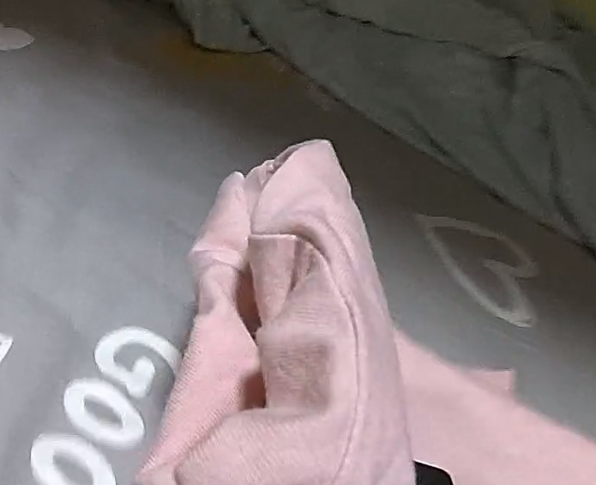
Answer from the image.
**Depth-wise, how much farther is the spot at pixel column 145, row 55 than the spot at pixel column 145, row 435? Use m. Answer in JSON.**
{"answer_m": 0.244}

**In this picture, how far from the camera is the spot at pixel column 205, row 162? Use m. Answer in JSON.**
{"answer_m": 0.300}

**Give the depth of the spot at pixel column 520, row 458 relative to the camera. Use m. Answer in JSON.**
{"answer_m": 0.189}

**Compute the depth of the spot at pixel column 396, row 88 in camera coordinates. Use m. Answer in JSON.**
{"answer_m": 0.541}

